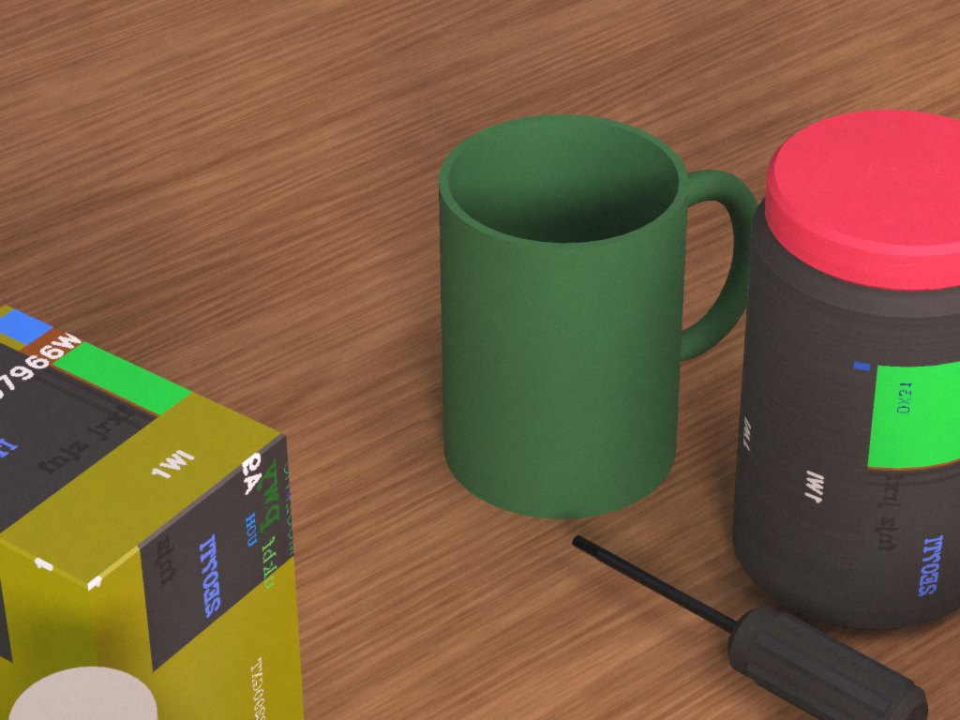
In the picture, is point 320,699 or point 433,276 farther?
point 433,276

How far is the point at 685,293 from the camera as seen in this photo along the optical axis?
950 mm

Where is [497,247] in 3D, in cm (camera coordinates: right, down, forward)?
(0.5, -3.4, 79.4)

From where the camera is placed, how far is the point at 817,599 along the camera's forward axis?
31.34 inches

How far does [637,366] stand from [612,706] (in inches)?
4.29

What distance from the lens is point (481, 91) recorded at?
1065 millimetres

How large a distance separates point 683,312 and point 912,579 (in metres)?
0.18

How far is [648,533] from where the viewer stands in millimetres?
842

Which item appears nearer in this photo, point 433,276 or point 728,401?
point 728,401

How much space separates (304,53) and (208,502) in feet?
1.68

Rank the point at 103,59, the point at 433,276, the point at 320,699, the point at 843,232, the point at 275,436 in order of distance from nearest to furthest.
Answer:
the point at 275,436
the point at 843,232
the point at 320,699
the point at 433,276
the point at 103,59

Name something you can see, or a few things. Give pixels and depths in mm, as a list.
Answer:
- mug (572,315): 801 mm

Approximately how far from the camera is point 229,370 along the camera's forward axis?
2.999 feet

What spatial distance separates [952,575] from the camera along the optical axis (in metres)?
0.79

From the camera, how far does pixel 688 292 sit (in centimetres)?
95.0

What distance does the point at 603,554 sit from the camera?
2.671ft

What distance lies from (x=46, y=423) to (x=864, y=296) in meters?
0.24

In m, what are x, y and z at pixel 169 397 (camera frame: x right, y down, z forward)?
(-0.074, 0.009, 0.633)
